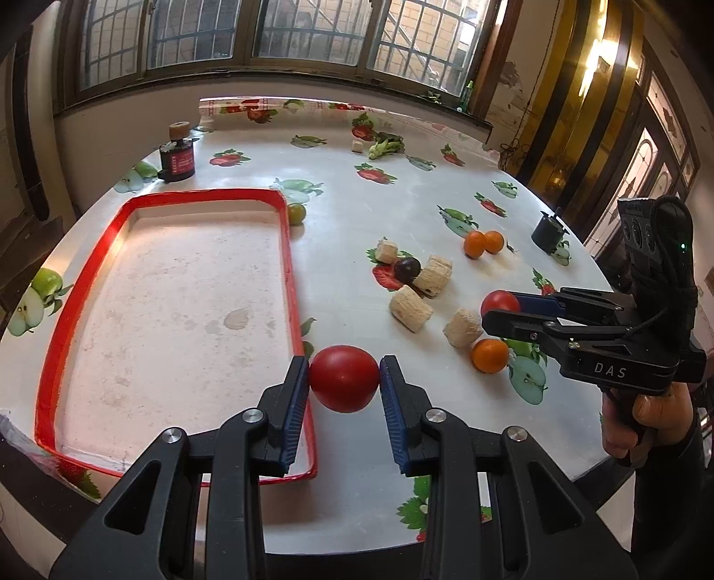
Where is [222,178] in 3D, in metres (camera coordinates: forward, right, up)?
(0.373, -0.187, 0.178)

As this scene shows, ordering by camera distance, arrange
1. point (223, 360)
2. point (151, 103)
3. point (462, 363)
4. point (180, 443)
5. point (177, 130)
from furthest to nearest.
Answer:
point (151, 103) → point (177, 130) → point (462, 363) → point (223, 360) → point (180, 443)

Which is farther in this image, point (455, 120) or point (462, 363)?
point (455, 120)

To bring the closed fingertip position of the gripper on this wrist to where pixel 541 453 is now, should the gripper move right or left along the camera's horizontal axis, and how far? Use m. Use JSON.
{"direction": "right", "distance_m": 0.058}

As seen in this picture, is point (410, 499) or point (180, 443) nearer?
point (180, 443)

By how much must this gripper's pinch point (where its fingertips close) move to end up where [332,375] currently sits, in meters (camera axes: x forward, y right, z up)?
(-0.017, -0.004, 0.000)

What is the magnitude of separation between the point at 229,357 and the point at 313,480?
0.106 m

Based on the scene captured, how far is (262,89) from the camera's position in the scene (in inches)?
41.26

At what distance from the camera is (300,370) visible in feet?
0.360

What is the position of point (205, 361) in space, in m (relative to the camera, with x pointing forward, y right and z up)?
(0.181, -0.101, -0.051)

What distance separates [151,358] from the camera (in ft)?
0.554

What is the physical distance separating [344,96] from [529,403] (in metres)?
1.426

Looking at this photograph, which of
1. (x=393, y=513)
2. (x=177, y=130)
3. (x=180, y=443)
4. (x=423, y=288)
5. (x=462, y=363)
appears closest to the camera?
(x=180, y=443)

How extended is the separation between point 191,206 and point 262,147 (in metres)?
0.266

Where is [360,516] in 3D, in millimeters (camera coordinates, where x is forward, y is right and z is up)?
(131, 11, -141)

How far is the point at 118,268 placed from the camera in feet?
0.709

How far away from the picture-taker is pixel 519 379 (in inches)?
8.87

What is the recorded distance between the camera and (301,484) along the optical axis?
14.0 centimetres

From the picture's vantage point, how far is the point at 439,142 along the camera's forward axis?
670mm

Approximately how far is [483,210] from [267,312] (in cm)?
46.3

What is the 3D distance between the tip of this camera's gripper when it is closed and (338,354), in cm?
1.4

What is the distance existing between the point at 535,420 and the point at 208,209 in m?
0.429

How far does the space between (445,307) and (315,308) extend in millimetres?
134

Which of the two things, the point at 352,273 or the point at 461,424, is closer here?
the point at 461,424

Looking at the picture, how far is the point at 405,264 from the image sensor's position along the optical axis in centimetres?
27.3

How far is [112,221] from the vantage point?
8.63 inches

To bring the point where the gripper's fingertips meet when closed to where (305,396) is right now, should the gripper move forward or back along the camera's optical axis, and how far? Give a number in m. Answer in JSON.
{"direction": "back", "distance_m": 0.027}
